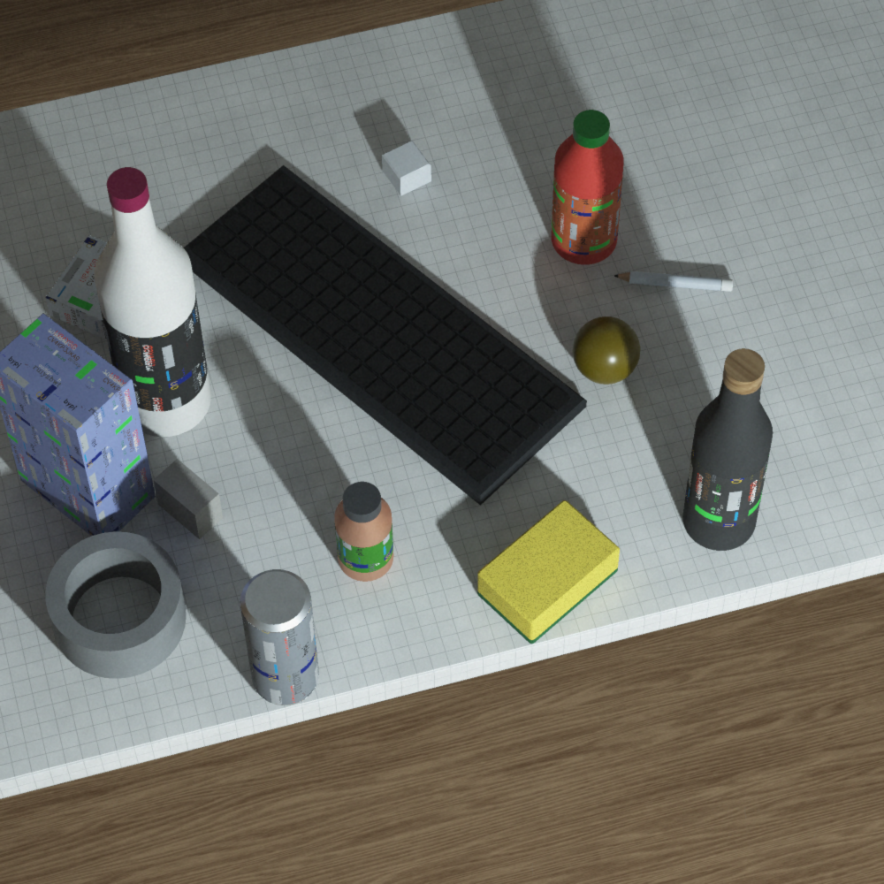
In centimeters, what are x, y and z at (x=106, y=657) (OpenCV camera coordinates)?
(-26.1, 16.7, 207.6)

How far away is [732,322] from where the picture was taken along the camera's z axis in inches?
89.67

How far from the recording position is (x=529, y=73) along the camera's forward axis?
7.935 ft

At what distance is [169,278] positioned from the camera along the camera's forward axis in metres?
2.058

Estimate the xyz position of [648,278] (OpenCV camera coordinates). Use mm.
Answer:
(177, -140, 2290)

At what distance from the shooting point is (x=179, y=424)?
221.2 centimetres

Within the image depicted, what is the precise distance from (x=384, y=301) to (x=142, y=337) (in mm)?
261

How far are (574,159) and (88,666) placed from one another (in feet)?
1.882

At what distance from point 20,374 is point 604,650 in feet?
3.954

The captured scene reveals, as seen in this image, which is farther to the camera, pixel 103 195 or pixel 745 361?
pixel 103 195

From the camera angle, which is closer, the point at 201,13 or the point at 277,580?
the point at 277,580

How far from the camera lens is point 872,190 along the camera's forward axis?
2348mm

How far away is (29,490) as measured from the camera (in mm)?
2197

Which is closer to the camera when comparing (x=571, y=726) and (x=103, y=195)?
(x=103, y=195)

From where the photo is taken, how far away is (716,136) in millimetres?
2380

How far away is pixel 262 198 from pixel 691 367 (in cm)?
40.3

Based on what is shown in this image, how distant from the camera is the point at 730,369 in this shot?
1.979m
